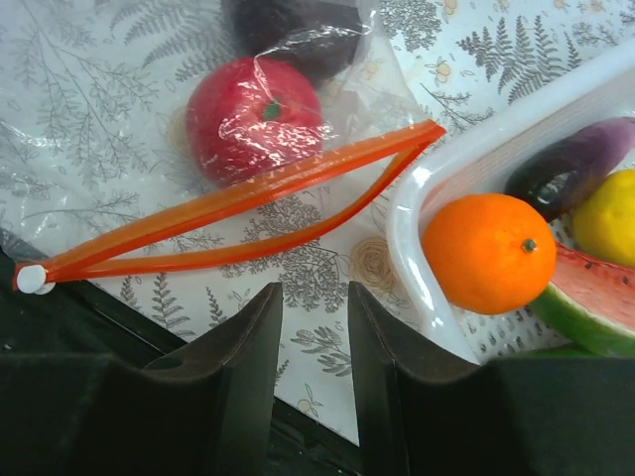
### If this photo were mirrored side-to-side, on which side of centre would the lemon be: left or right?
left

### To centre the eggplant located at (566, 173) in a zoomed-in view, which direction should the image itself be dragged, right or left?
left

### Taking max over x of the image's centre point and the lemon, which would be picked, the object or the centre?
the object

